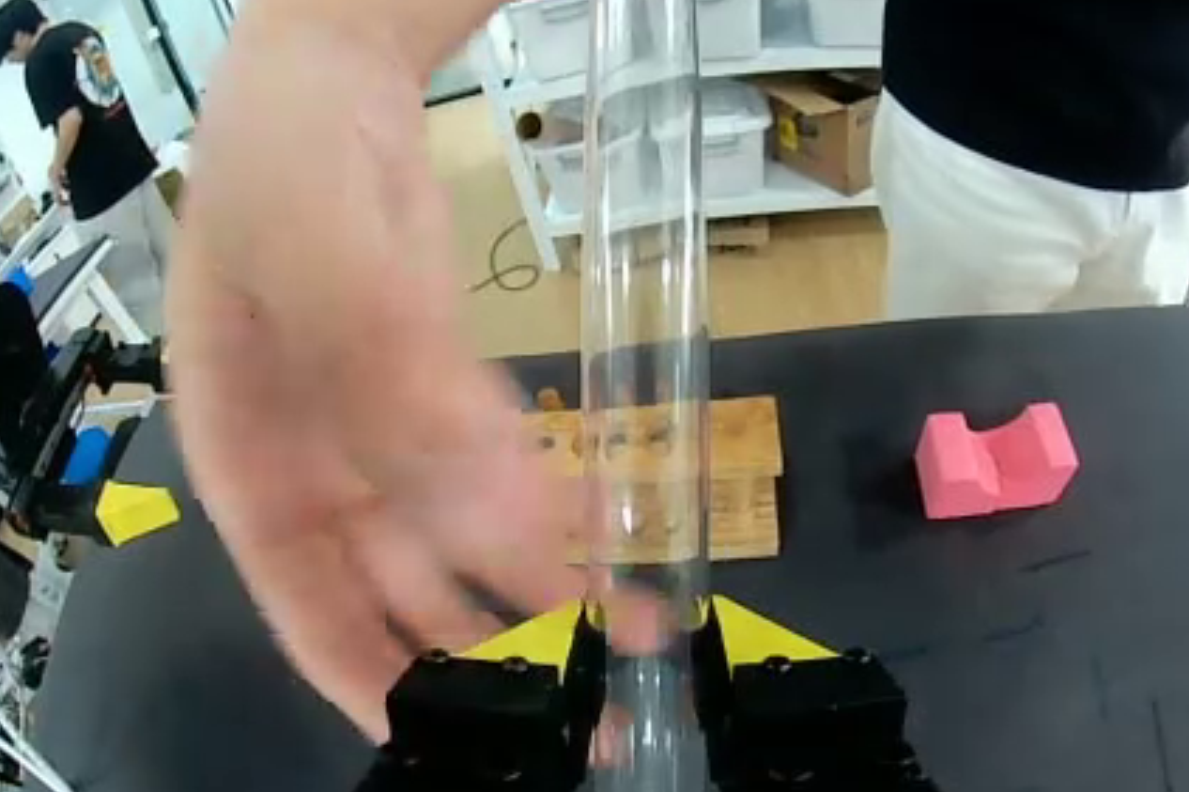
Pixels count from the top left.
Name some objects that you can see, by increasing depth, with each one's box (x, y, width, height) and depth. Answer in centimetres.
- wooden board: [524, 397, 259, 85], 23.5 cm
- pink foam block: [916, 403, 163, 116], 26.4 cm
- wooden board: [566, 476, 214, 88], 28.5 cm
- white shelf: [502, 28, 380, 82], 121.2 cm
- brown cardboard box: [755, 73, 124, 121], 138.0 cm
- white storage bin: [654, 82, 118, 115], 139.8 cm
- white storage bin: [527, 110, 118, 104], 145.6 cm
- white shelf: [547, 161, 329, 76], 154.5 cm

